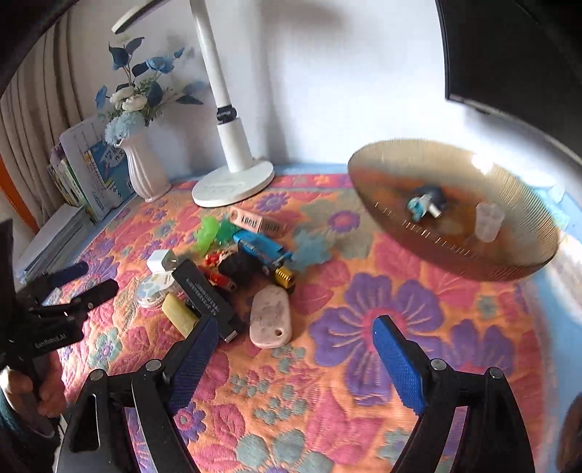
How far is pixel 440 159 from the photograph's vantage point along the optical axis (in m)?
0.27

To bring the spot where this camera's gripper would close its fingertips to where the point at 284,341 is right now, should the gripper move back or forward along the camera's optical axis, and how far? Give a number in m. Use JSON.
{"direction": "forward", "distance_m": 0.033}

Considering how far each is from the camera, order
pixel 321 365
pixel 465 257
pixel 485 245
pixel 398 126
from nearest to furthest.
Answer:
pixel 465 257, pixel 321 365, pixel 485 245, pixel 398 126

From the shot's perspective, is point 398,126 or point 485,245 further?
point 398,126

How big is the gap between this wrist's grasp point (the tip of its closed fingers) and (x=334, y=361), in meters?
0.05

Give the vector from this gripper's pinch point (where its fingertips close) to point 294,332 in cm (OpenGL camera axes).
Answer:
(0.0, -2.4, -4.6)

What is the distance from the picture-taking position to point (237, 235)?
259mm

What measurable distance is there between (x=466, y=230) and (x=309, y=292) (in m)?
0.22

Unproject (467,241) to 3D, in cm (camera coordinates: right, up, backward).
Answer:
(21.0, 2.0, -21.1)

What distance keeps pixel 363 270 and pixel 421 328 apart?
3.07 inches

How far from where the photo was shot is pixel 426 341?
146mm

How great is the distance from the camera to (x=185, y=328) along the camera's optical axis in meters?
0.18

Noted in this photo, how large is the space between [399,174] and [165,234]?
0.37 metres

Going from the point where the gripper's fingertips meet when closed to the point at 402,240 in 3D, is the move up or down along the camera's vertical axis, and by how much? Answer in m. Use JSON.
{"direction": "up", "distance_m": 0.050}

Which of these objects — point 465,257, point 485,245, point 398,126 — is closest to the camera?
point 465,257

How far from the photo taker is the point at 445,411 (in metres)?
0.04

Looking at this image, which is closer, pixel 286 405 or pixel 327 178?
pixel 286 405

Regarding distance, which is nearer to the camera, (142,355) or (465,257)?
(465,257)

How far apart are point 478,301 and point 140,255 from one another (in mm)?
429

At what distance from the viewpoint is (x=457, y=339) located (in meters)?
0.14

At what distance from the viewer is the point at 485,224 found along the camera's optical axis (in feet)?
0.63

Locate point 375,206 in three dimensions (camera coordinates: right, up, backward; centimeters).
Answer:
(6.3, 3.9, -16.2)

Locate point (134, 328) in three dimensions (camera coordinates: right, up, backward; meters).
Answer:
(-0.174, -0.077, -0.192)

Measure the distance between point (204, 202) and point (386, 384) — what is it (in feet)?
1.14

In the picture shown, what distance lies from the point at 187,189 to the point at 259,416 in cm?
42.9

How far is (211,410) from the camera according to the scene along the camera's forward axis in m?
0.13

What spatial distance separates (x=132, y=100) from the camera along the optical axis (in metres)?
0.27
